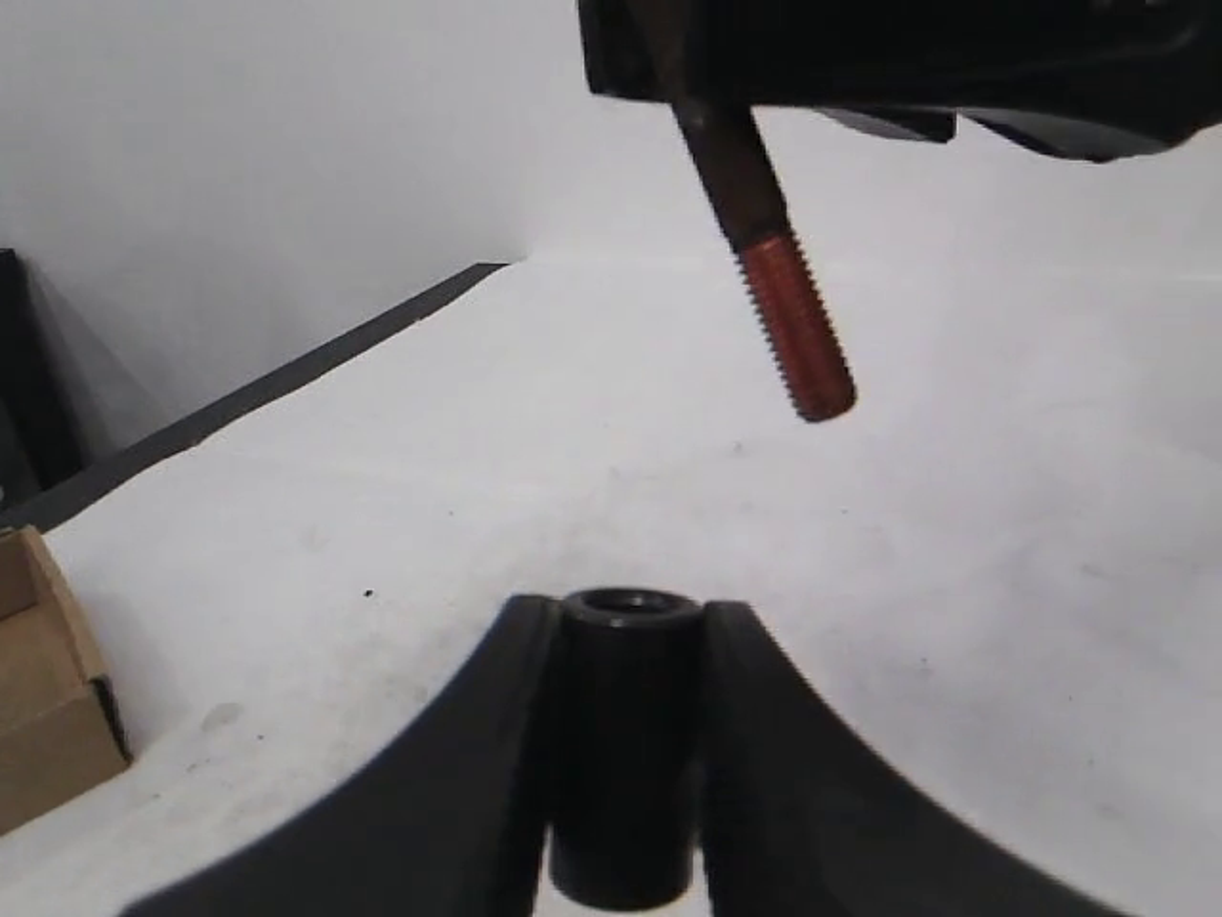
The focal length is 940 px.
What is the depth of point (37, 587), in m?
0.447
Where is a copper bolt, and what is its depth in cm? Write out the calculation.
Location: (783, 287)
Edges: (764, 239), (833, 417)
Span in the image = √((833 − 764)² + (417 − 239)²) = 191 px
Physical span ≈ 2.7 cm
Depth = focal length × physical span ÷ span in the image = 940 × 2.7 ÷ 191 = 13.3 cm
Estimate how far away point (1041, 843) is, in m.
0.273
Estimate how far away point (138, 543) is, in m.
0.504
